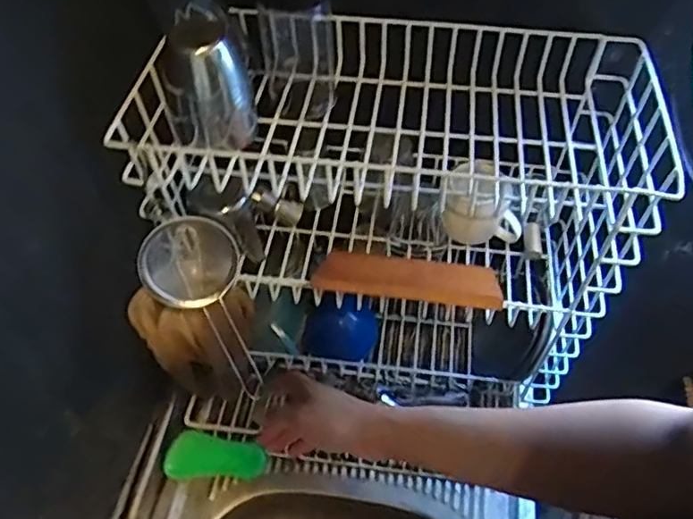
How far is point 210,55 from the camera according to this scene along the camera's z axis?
0.511 m

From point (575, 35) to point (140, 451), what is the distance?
687 millimetres

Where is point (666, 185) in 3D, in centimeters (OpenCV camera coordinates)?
(28.2, -6.6, 49.8)

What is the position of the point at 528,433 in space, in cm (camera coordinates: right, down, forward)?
(15.1, 14.3, 47.9)

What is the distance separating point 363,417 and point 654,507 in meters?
0.239

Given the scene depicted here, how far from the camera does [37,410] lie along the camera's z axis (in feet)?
1.761

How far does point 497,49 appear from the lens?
23.65 inches

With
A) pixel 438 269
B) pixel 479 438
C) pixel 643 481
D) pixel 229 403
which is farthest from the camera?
pixel 229 403

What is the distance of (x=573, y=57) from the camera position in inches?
23.66

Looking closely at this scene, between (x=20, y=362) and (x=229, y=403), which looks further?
(x=229, y=403)

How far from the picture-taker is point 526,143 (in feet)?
1.883

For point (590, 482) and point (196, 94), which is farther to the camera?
point (196, 94)

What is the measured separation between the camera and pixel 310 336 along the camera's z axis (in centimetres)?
84.6

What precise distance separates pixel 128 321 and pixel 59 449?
0.150m

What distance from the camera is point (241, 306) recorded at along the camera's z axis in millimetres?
711

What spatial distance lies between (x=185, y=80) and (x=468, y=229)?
36.6 centimetres

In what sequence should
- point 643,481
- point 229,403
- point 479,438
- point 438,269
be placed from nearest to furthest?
1. point 643,481
2. point 479,438
3. point 438,269
4. point 229,403

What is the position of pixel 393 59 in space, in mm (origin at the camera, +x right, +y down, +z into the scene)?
(52, -216, 618)

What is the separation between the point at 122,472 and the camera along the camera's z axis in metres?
0.697

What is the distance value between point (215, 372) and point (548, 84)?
53.1 centimetres

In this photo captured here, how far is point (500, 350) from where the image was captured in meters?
0.830

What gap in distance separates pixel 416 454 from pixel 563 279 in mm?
374

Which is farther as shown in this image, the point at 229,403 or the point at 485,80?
the point at 229,403
